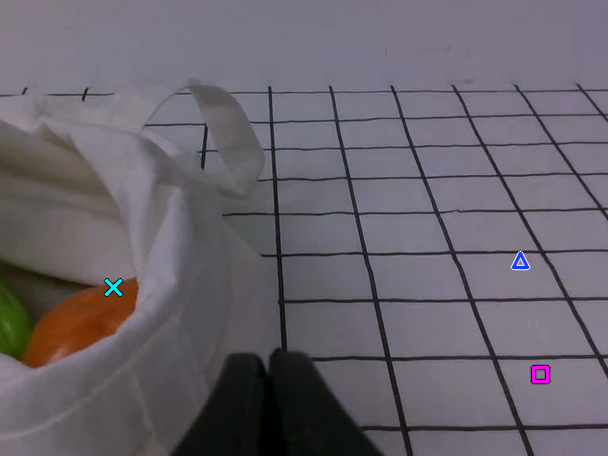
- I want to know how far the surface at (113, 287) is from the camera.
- about 29.3 cm
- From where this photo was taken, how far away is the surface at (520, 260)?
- about 38.4 cm
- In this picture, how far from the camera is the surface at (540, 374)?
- about 32.0 cm
